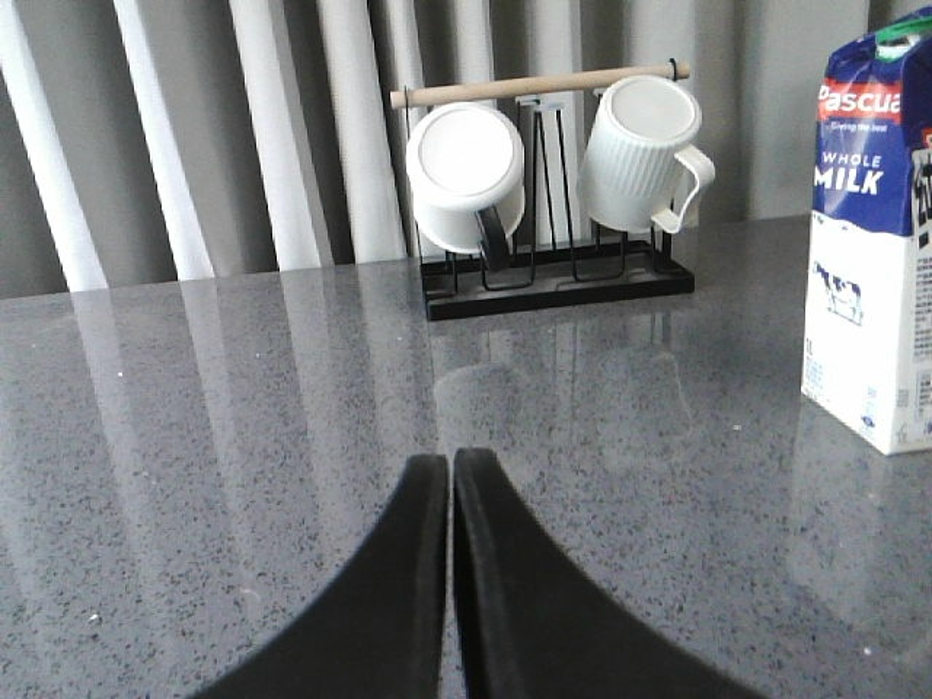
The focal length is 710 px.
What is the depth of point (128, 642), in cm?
27.9
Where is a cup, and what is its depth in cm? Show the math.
Position in the image: (638, 156)
Edges: (630, 230), (673, 82)
Size in pixels = √((673 − 630)² + (230 − 82)²) = 154 px
Physical size ≈ 11.8 cm
Distance = focal length × physical size / size in pixels = 710 × 11.8 / 154 = 54.4 cm
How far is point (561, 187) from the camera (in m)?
0.745
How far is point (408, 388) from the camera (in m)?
0.471
